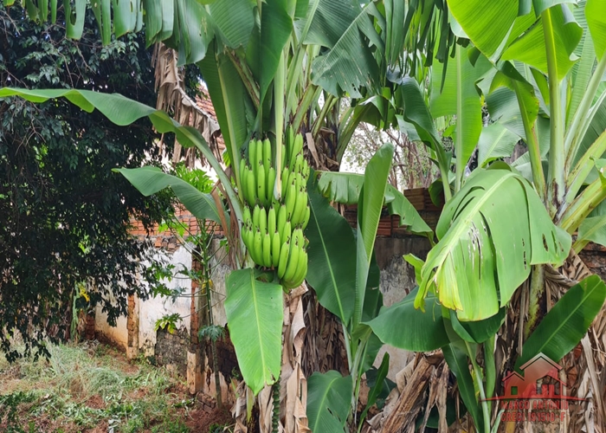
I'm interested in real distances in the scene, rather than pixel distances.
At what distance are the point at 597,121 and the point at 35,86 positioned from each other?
3348 mm

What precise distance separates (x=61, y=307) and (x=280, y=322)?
10.0ft

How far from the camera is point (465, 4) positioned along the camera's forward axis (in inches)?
53.1

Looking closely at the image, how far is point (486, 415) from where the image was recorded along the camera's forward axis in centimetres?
174

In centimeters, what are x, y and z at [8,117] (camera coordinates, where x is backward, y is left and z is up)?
(-268, 189, 64)

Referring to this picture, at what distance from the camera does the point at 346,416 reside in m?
1.92

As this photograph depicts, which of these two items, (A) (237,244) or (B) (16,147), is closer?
(A) (237,244)

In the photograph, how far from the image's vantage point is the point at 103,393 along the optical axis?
4.36 m

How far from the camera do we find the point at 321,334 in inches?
102

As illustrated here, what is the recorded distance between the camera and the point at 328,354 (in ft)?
8.59

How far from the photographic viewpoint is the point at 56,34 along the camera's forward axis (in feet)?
9.82

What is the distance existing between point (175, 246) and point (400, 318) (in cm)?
388

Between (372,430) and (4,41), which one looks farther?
(4,41)

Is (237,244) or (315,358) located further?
(315,358)

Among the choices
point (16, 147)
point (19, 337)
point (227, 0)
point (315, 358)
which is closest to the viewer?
point (227, 0)

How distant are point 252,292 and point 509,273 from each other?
0.95m

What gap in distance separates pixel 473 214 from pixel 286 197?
0.78 meters

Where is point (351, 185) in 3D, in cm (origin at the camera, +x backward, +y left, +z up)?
(-227, -26, 17)

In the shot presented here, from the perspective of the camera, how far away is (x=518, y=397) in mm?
1704

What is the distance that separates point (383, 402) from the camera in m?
2.52

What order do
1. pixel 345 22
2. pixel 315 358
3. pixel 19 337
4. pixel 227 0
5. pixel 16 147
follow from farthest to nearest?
pixel 19 337 → pixel 16 147 → pixel 315 358 → pixel 345 22 → pixel 227 0

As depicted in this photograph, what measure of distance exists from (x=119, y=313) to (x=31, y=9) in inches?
105

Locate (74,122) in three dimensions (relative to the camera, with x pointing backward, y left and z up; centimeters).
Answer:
(-316, 172, 71)
